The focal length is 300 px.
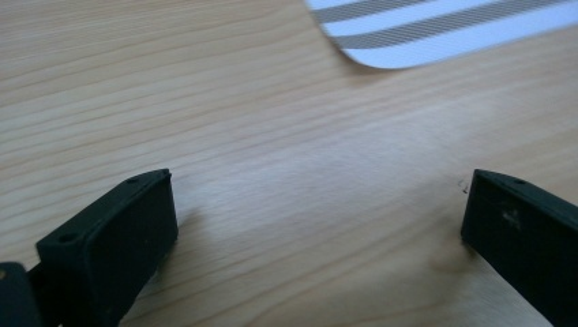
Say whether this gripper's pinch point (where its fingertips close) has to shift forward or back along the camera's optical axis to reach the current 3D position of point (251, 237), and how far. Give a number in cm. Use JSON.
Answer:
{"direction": "back", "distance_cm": 1.7}

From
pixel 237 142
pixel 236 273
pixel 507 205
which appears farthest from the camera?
pixel 237 142

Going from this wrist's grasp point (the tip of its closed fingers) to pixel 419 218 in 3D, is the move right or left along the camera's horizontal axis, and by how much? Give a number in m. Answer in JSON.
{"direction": "right", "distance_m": 0.034}

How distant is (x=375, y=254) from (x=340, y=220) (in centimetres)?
1.5

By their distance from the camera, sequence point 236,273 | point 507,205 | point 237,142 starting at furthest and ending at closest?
point 237,142, point 236,273, point 507,205

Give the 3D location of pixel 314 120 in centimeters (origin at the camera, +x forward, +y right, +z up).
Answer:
(11.6, 1.0, 1.7)

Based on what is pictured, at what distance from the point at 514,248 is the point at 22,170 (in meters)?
0.155

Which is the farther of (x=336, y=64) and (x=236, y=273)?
(x=336, y=64)

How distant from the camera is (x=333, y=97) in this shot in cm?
12.2

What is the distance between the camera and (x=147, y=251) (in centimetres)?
7.1

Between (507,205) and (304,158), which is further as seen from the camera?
(304,158)

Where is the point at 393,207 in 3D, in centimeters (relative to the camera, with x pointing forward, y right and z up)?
(10.1, 3.5, -1.5)

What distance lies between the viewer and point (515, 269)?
0.228ft

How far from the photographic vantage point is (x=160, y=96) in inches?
4.76

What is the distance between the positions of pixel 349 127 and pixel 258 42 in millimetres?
59

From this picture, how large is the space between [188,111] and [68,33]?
0.252ft

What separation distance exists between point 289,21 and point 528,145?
11.4 centimetres

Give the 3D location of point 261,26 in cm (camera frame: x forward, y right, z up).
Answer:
(14.0, -1.4, 6.5)

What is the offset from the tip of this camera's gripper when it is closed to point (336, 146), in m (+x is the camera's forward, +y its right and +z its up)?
(-0.002, 0.008, 0.014)

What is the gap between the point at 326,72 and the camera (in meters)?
0.128

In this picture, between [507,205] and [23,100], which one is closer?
[507,205]

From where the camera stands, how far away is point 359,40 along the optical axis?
13.4 cm

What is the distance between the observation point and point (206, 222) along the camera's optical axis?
0.098 metres

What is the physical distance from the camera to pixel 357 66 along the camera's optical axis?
0.129m

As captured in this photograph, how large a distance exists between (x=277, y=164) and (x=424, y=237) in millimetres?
55

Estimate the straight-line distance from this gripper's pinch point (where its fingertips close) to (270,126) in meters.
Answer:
0.028

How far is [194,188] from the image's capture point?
10.3 cm
